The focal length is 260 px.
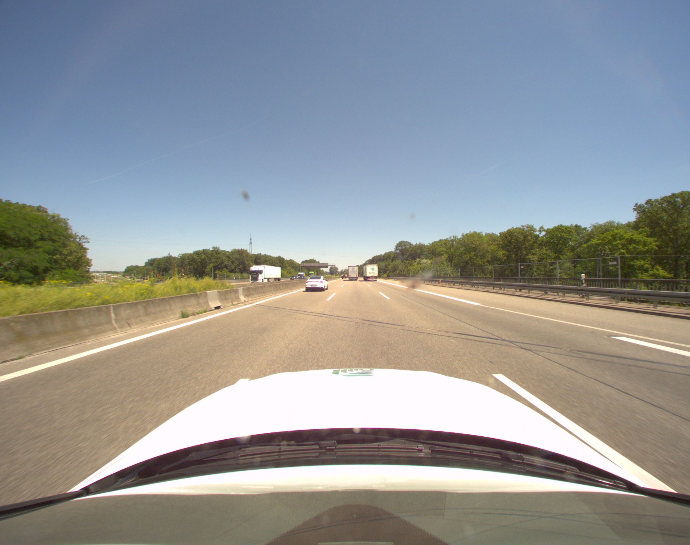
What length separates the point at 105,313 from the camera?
705 centimetres

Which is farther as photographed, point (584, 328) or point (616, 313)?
point (616, 313)

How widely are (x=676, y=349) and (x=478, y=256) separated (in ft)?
265

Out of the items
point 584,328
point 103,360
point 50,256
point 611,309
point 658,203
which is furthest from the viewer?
point 658,203

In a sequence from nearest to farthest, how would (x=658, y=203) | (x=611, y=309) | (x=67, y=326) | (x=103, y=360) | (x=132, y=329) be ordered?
1. (x=103, y=360)
2. (x=67, y=326)
3. (x=132, y=329)
4. (x=611, y=309)
5. (x=658, y=203)

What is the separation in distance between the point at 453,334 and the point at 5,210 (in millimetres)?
45596

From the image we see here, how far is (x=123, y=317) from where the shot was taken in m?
7.56

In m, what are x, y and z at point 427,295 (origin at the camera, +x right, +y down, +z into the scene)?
(5.72, 1.77, 19.01)

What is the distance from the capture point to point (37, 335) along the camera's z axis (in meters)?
5.52

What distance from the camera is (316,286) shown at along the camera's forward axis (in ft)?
71.7

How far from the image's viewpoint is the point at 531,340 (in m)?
5.80

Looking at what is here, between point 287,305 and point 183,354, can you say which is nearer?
point 183,354

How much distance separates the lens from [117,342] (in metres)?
6.53

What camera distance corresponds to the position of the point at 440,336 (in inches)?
251

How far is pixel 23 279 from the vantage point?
84.8 feet

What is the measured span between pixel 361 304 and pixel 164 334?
878 centimetres

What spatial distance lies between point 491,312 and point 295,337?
25.7 feet

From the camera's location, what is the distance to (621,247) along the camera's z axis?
39.6m

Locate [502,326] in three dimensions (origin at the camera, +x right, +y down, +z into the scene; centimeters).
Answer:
(437, 158, 742)

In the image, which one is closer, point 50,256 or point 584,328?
point 584,328

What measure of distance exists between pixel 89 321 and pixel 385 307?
1017cm

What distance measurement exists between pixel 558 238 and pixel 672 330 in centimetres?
8605

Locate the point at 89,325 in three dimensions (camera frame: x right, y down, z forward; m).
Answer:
(-6.68, 1.38, 6.64)
